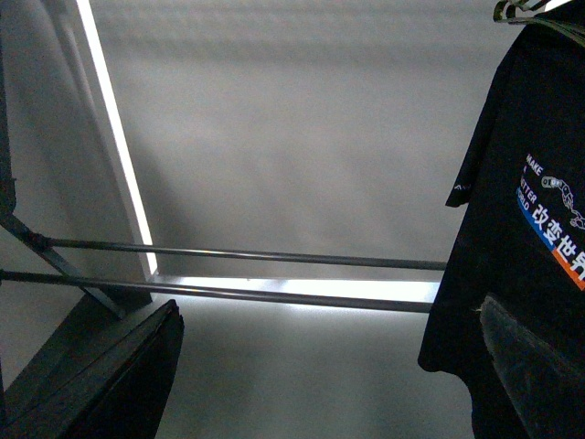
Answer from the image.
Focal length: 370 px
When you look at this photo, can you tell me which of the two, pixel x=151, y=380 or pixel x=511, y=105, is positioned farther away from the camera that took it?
Pixel x=511, y=105 is the more distant one.
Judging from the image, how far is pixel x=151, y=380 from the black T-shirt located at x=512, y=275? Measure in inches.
Best guess: 26.1 in.
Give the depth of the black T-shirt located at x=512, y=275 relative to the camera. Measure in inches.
About 23.9 in.
